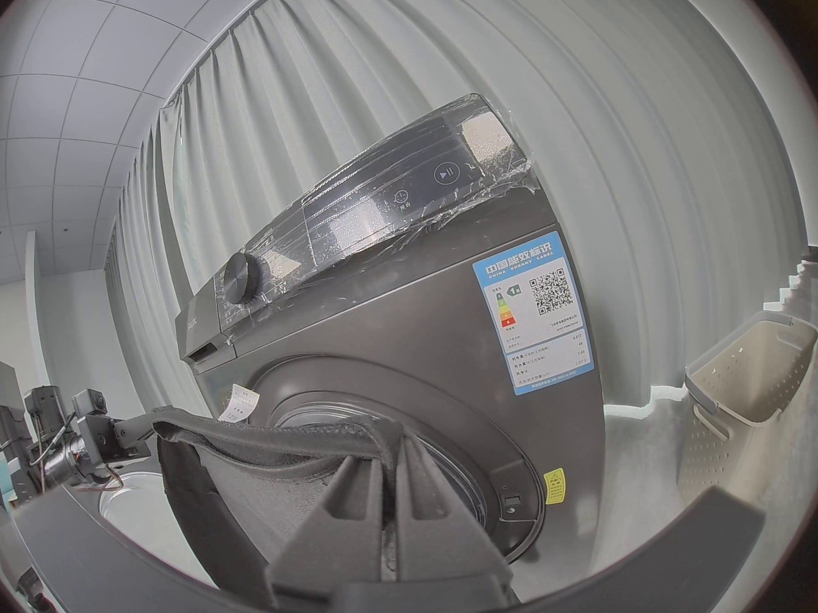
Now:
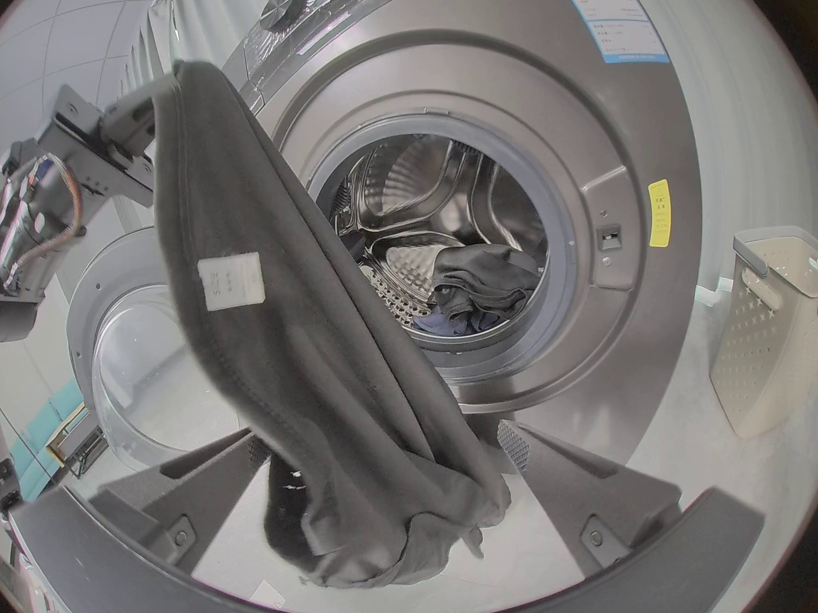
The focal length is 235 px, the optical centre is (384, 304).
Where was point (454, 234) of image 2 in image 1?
hidden
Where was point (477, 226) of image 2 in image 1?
hidden
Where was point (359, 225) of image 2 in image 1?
hidden
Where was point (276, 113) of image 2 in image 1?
[246, 367]
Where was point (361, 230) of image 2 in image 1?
hidden
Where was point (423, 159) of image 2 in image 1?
hidden
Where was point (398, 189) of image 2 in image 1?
hidden
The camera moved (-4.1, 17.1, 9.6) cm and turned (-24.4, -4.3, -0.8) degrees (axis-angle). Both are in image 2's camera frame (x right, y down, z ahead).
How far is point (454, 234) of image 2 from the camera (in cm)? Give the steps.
Match in image 1: hidden, so can't triangulate
Depth by eye ≈ 47.2 cm
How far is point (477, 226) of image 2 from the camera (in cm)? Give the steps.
Match in image 1: hidden, so can't triangulate
Depth by eye ≈ 43.5 cm
